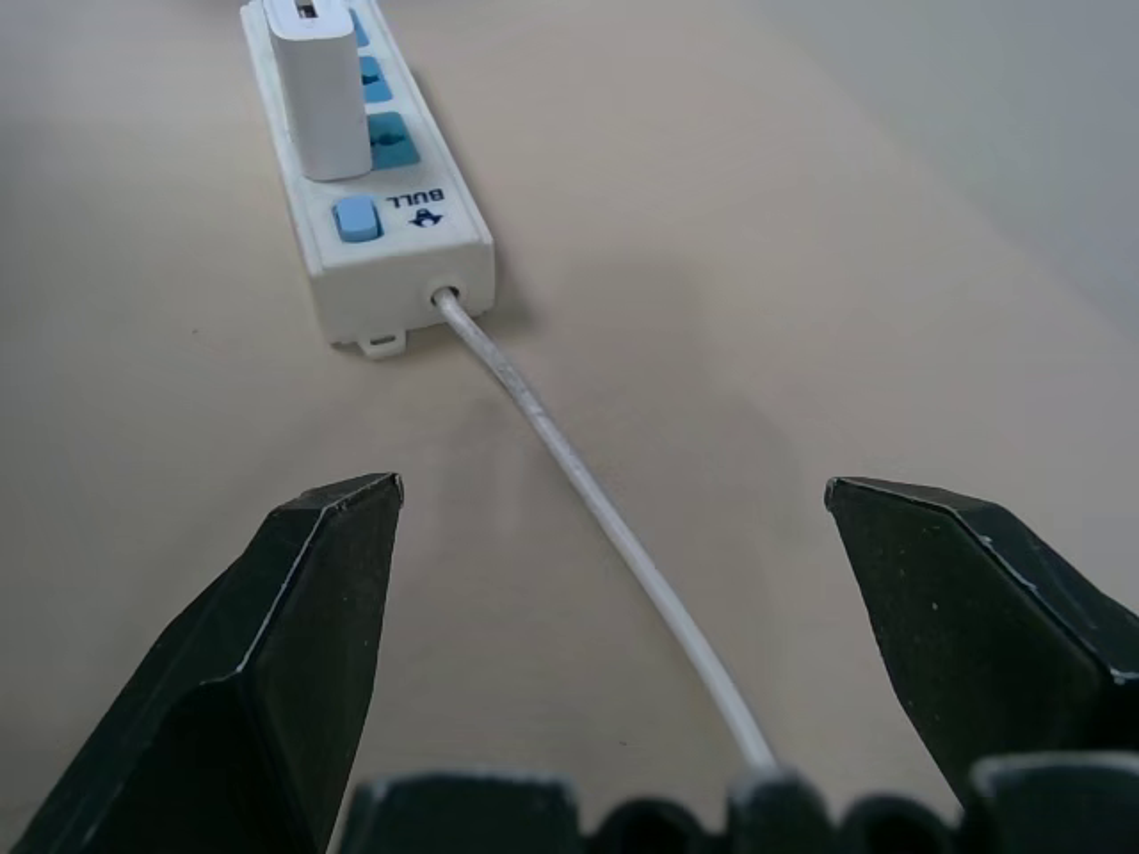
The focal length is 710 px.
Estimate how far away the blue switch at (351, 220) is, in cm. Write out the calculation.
Actual size ≈ 1.4 cm
Edges: (335, 225), (378, 214)
Size in pixels = √((378 − 335)² + (225 − 214)²) = 44 px
Depth = focal length × actual size ÷ size in pixels = 710 × 1.4 ÷ 44 = 22.6 cm
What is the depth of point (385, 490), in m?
0.099
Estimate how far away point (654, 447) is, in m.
0.233
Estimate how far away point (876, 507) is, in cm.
9.3
